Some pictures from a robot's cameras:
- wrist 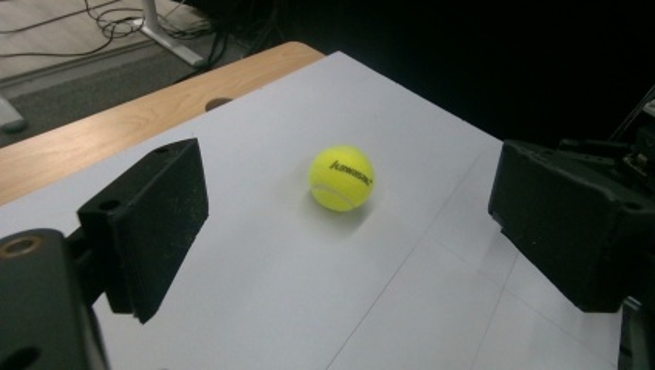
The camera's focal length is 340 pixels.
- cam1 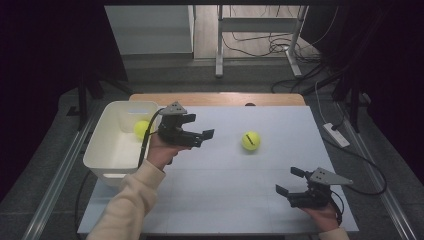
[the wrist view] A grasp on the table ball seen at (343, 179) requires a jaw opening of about 6.4cm.
